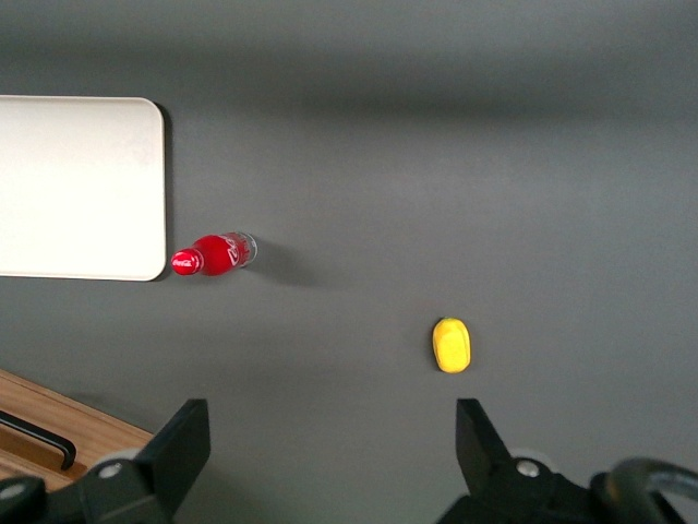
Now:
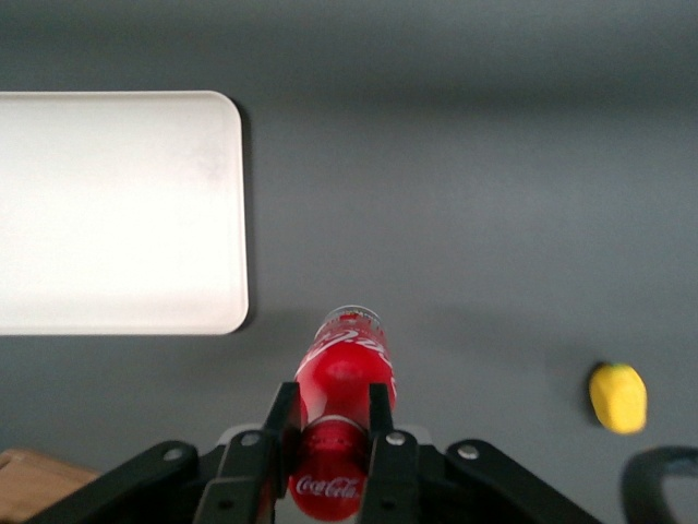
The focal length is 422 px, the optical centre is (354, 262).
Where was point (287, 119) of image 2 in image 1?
[197, 120]
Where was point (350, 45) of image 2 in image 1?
[245, 66]
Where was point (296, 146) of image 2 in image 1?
[204, 140]
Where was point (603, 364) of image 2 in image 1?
[442, 318]
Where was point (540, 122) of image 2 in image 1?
[388, 126]
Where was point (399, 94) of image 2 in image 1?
[281, 103]
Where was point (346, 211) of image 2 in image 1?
[240, 190]
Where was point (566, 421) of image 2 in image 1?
[415, 365]
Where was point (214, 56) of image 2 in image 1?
[145, 72]
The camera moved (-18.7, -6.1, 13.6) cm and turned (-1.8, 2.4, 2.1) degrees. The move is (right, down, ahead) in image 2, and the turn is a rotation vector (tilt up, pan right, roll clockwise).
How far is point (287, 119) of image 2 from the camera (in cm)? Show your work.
Same point in image 1: (197, 120)
Lens distortion: small
Without the rotation = (197, 120) rotated by (1.8, -2.4, -2.1) degrees = (169, 109)
Shift in x = 169 - 287 = -118 px
Pixels from centre = 169 - 354 = -185 px
Depth = (focal length * move right - pixels from centre * move ahead) / shift = (422 * (-18.7) - (-185) * 13.6) / (-118) = (-7891.4 - (-2516)) / (-118) = -5375.4 / (-118) = 45.6 cm
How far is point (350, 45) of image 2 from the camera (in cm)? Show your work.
Same point in image 1: (245, 66)
Lens distortion: small
Without the rotation = (245, 66) rotated by (1.8, -2.4, -2.1) degrees = (217, 52)
Shift in x = 217 - 350 = -133 px
Pixels from centre = 217 - 354 = -137 px
Depth = (focal length * move right - pixels from centre * move ahead) / shift = (422 * (-18.7) - (-137) * 13.6) / (-133) = (-7891.4 - (-1863.2)) / (-133) = -6028.2 / (-133) = 45.3 cm
